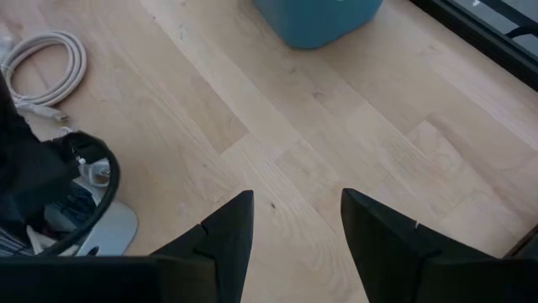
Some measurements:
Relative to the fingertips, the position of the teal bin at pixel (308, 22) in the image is higher.
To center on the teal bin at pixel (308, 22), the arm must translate right.
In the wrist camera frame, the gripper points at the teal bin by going up.
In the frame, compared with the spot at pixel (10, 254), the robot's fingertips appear higher.
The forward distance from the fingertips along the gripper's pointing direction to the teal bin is 25.9 centimeters.
